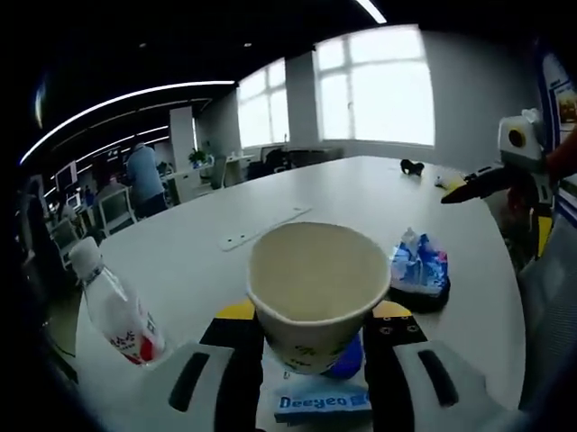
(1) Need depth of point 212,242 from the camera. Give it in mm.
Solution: Around 423 millimeters.
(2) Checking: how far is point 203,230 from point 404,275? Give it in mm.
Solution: Around 498 millimeters.
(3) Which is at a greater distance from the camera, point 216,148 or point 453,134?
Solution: Point 216,148.
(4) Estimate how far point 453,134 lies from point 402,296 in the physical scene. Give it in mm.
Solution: Around 2274 millimeters.
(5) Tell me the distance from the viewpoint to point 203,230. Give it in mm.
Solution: Around 484 millimeters.
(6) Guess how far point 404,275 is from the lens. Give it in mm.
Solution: Around 217 millimeters.
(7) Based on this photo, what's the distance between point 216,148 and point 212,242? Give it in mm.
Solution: Around 5635 millimeters.
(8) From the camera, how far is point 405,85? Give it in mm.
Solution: Around 1654 millimeters.
